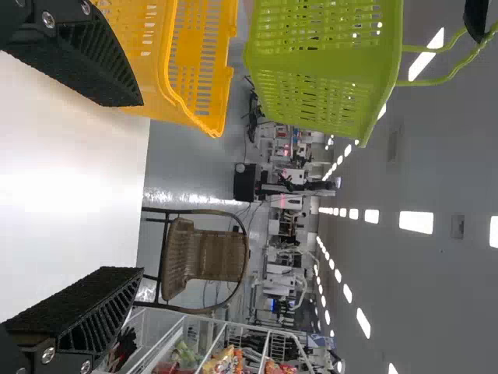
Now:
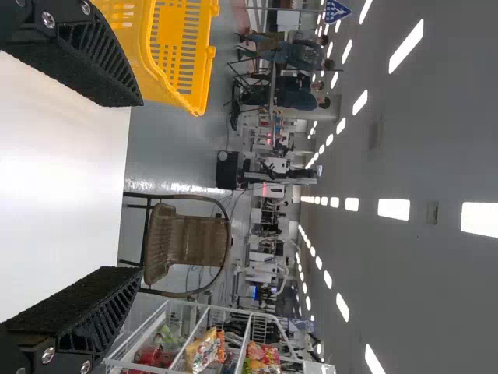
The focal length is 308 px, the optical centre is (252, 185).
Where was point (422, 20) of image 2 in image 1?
[442, 29]
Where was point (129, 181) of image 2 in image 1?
[148, 195]
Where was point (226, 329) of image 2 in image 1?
[243, 344]
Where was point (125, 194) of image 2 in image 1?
[144, 209]
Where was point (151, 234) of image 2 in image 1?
[169, 249]
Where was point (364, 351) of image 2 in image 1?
[387, 370]
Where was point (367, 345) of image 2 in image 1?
[390, 365]
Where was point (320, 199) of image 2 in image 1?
[338, 210]
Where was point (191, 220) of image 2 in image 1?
[209, 234]
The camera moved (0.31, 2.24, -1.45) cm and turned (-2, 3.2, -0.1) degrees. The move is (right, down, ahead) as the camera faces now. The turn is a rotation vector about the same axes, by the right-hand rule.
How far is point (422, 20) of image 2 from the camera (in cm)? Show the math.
Match in image 1: (442, 29)
Lens distortion: small
Corrected for the turn = (442, 29) rotated by (2, -3.2, 0.1) degrees = (422, 21)
Disparity in y = 21 - 20 = 1 px, too small to triangulate
Depth ≈ 396.5 cm
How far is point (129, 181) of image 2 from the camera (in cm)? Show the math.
Match in image 1: (148, 195)
Lens distortion: small
Corrected for the turn = (148, 195) rotated by (2, -3.2, 0.1) degrees = (128, 184)
Disparity in y = 184 - 181 = 3 px, too small to triangulate
Depth ≈ 211.6 cm
